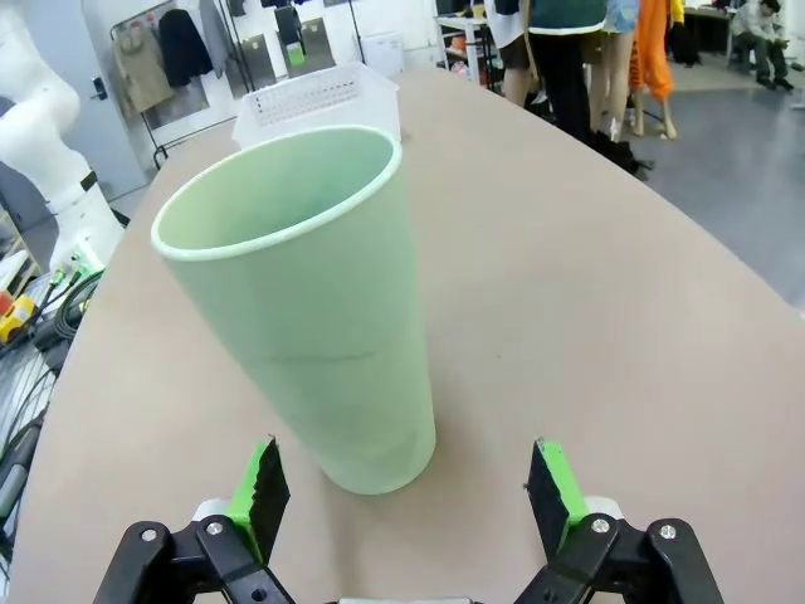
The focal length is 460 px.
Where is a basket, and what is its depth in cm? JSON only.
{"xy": [315, 95], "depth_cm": 72.0}
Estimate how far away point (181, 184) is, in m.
0.637
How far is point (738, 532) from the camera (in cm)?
16.2
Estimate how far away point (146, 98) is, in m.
3.010
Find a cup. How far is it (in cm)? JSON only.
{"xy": [315, 302], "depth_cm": 12.5}
